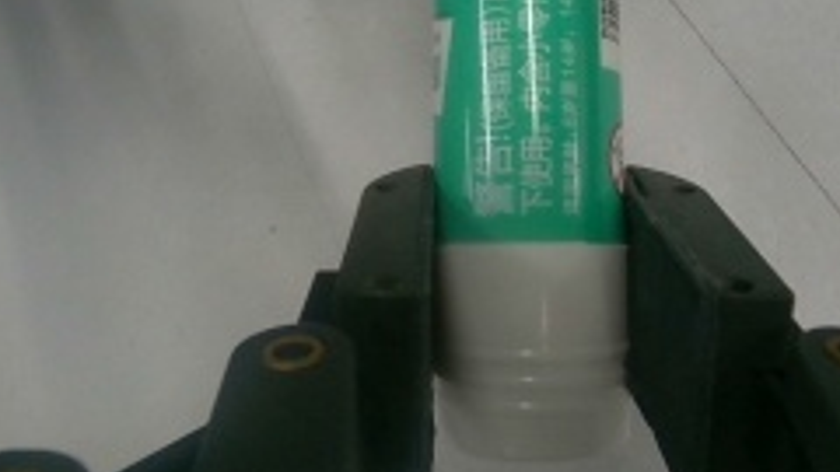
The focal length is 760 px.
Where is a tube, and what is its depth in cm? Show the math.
Position in the image: (530, 267)
Edge pixels: (439, 114), (617, 112)
Apparent size = √((617 − 439)² + (114 − 112)²) = 178 px
Real size ≈ 1.9 cm
Distance = focal length × real size ÷ apparent size = 760 × 1.9 ÷ 178 = 8.1 cm
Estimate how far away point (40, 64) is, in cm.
22.5
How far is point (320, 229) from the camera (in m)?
0.17
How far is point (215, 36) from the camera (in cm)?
20.6
